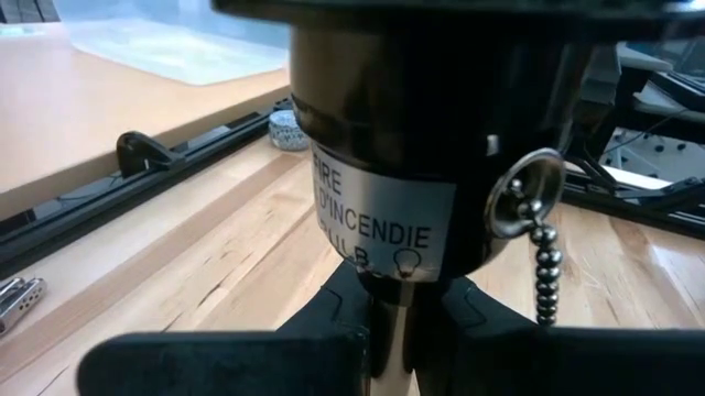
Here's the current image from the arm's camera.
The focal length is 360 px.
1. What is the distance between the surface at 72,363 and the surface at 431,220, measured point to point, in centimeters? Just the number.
22.8
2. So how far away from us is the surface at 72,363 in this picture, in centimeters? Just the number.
19.0
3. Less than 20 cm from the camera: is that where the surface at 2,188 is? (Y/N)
N.
